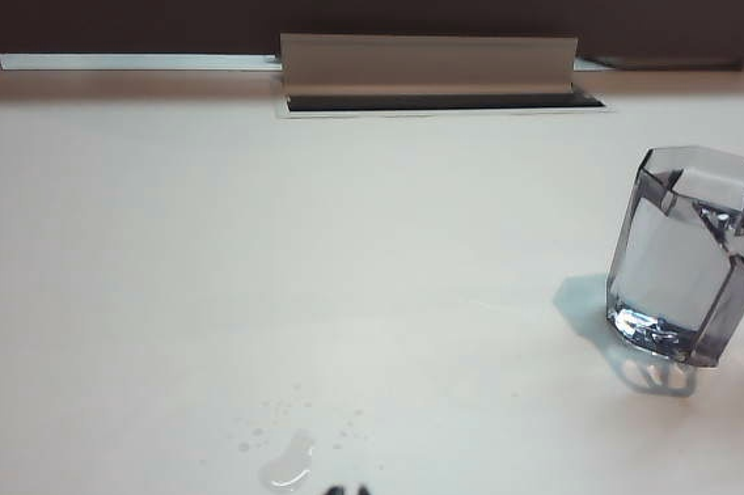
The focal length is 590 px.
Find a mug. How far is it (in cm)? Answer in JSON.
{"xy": [694, 254], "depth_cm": 29.8}
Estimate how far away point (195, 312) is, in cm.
35.5
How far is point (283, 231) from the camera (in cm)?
43.8
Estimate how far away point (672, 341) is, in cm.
32.9
